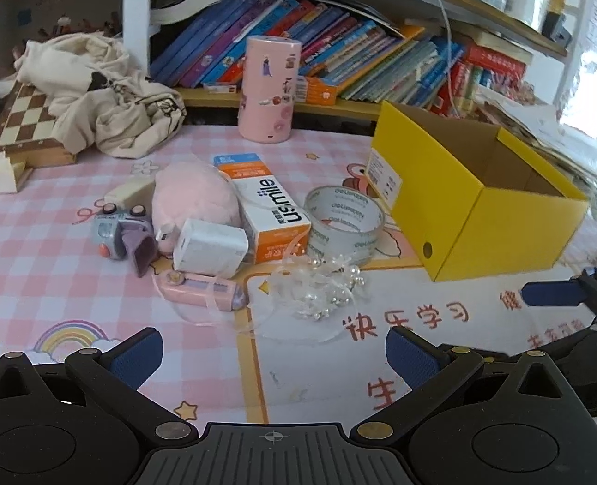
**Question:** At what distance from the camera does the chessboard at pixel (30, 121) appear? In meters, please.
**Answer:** 0.362 m

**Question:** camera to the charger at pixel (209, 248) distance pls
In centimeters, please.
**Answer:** 26.4 cm

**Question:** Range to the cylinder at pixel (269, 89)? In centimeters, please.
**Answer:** 46.5 cm

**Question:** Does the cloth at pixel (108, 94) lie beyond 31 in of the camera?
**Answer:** nope

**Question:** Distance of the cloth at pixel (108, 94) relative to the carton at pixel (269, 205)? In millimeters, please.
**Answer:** 302 mm

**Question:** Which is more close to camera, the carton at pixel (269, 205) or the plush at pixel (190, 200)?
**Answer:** the plush

